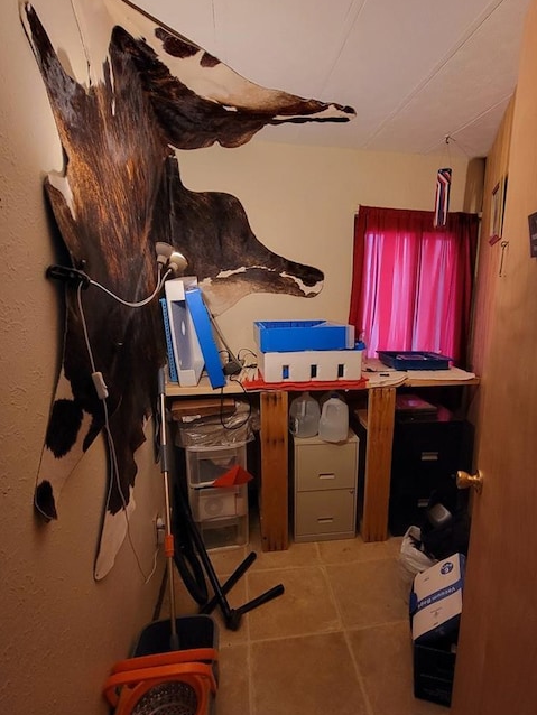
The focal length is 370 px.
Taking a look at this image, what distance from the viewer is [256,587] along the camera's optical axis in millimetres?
1785

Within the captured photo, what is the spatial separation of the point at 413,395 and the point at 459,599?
130 centimetres

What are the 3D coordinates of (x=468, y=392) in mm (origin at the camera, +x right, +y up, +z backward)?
(1392, -248, -2438)

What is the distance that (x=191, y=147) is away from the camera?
81.2 inches

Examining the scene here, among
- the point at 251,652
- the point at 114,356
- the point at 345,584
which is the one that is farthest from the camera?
the point at 345,584

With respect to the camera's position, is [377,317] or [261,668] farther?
[377,317]

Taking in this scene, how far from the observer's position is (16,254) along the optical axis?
721mm

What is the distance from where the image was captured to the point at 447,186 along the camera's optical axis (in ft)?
7.01

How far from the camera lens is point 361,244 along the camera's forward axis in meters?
2.38

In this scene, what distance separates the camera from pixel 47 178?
0.83 meters

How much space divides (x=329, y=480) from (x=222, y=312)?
1.23 metres

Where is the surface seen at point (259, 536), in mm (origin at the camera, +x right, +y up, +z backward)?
(-44, -1068, -2173)

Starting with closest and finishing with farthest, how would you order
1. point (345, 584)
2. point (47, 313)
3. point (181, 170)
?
point (47, 313) → point (345, 584) → point (181, 170)

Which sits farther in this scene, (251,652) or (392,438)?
(392,438)

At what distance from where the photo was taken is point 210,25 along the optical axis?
137cm

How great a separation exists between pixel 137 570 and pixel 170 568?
178 mm

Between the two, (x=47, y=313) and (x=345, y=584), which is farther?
(x=345, y=584)

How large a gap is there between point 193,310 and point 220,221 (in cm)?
73

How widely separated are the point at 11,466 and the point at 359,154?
2.45 m

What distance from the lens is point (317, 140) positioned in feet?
7.38

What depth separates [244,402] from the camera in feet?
6.93

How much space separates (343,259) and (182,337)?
1191mm

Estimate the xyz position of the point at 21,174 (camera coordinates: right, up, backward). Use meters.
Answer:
(-0.45, 0.33, -0.75)
